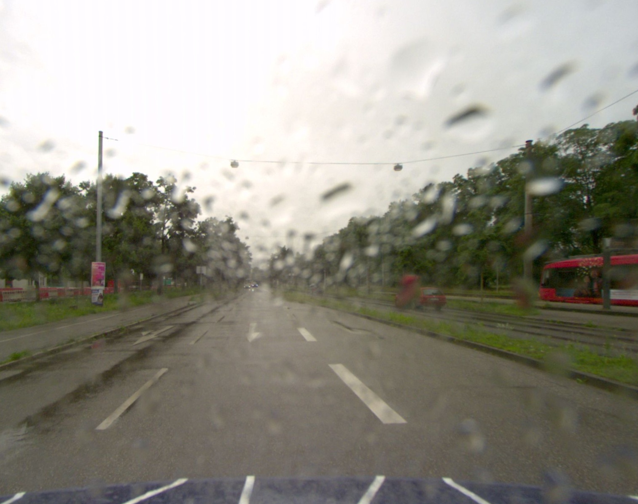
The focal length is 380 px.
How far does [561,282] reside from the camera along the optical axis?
31.4 metres

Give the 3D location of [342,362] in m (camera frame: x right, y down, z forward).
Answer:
(0.41, 2.29, 7.98)

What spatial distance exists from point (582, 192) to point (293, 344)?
139ft

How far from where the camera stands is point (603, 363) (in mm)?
7046

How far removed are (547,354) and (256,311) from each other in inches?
592

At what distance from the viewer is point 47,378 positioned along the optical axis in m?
6.34

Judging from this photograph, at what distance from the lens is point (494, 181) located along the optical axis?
54.0m

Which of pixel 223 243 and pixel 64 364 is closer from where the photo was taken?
pixel 64 364

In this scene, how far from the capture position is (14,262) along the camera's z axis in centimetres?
2553

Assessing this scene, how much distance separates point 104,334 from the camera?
11.8 meters

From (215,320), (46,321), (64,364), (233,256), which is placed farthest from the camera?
(233,256)

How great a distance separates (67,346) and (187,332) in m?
4.04

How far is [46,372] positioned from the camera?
6.74 m

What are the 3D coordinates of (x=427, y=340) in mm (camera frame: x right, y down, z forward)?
(2807, 2441, 10950)

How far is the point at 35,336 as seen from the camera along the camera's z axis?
416 inches

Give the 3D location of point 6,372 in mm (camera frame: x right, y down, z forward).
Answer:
(-6149, 2333, 6411)

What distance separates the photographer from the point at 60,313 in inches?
608

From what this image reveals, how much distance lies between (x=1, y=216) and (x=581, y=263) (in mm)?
40226

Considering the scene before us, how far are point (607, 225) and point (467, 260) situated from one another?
2960 centimetres

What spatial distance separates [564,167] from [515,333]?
139 feet

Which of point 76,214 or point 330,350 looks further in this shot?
point 76,214

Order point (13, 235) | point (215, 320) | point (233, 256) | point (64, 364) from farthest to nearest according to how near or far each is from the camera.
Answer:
1. point (233, 256)
2. point (13, 235)
3. point (215, 320)
4. point (64, 364)

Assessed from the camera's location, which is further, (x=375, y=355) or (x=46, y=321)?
(x=46, y=321)
